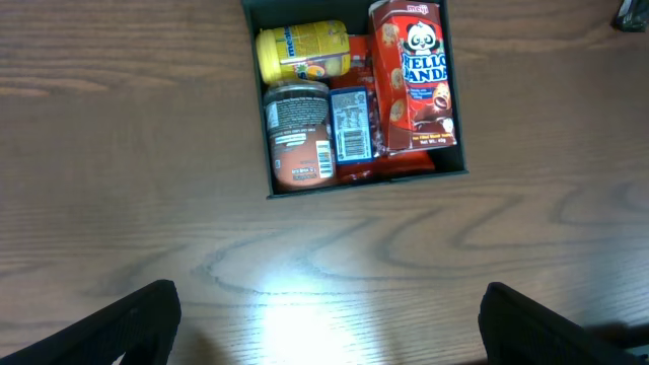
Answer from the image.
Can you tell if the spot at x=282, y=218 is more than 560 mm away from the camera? No.
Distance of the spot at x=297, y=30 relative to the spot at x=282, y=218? 201 mm.
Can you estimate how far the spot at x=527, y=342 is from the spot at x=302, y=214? 322 mm.
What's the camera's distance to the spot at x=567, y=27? 423 mm.
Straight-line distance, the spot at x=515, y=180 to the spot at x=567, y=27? 212 mm.
